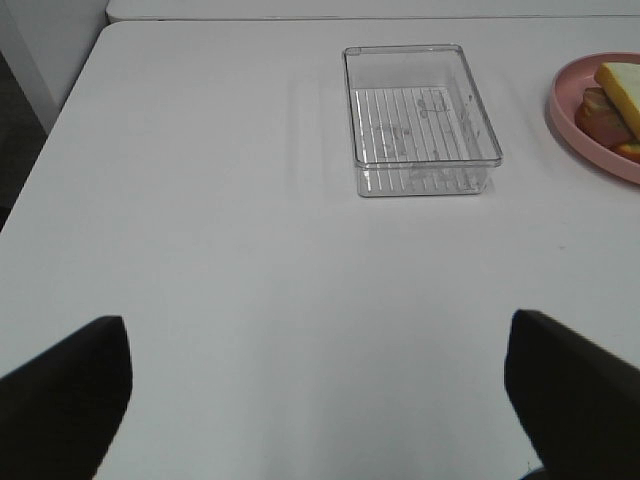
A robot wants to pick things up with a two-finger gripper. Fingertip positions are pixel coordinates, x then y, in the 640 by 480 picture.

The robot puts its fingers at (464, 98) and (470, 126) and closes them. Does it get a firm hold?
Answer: No

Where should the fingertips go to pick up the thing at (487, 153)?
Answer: [[446, 121], [493, 119]]

